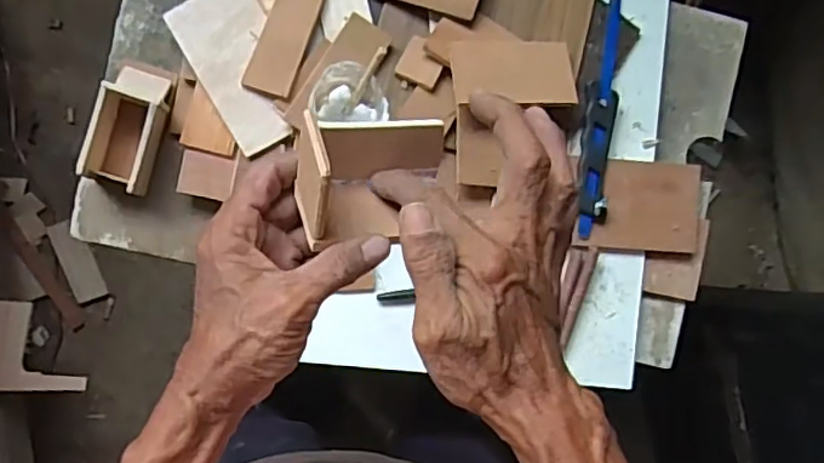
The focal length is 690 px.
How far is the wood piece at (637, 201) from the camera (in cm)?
65.4
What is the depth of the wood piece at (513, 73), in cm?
60.3
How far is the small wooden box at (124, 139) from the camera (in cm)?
59.7
